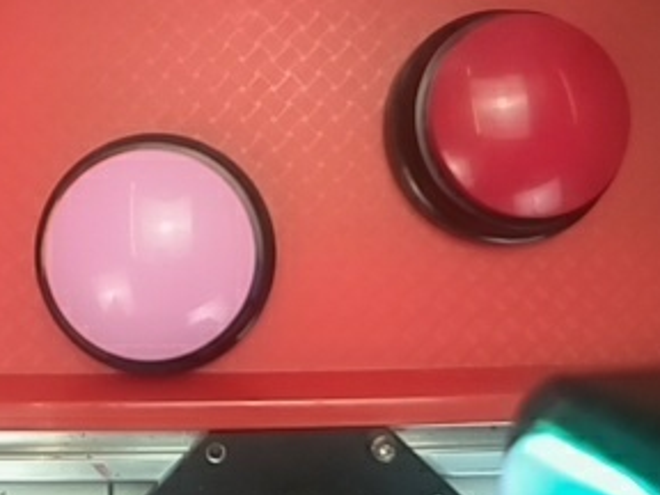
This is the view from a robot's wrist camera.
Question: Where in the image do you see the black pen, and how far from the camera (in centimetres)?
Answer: I can't tell, because I don't see any black pen.

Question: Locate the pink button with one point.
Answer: x=154, y=253

